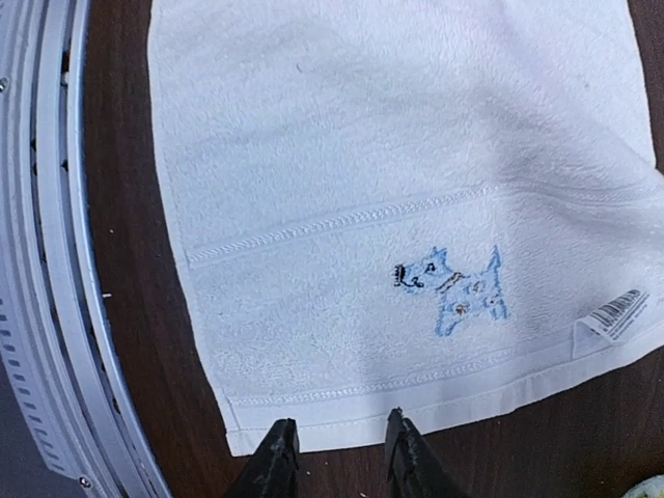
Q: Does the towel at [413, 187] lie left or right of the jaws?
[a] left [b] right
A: b
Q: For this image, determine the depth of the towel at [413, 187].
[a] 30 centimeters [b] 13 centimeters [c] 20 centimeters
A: b
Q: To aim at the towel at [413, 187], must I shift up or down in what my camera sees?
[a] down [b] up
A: b
